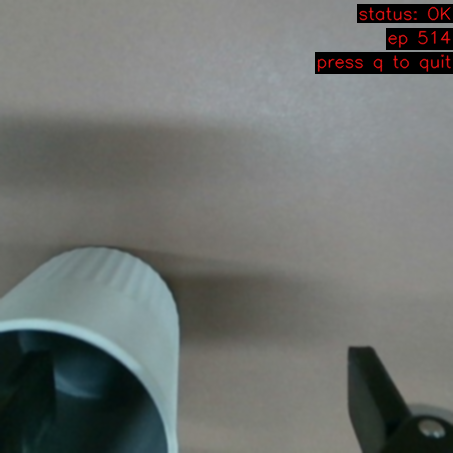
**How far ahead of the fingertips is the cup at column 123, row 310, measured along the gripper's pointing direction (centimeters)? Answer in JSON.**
{"estimate_cm": 0.7}

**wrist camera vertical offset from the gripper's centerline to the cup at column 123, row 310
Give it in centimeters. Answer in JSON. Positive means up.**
{"up_cm": 1.4}

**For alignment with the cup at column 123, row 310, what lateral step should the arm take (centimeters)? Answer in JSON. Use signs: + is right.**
{"right_cm": -2.7}

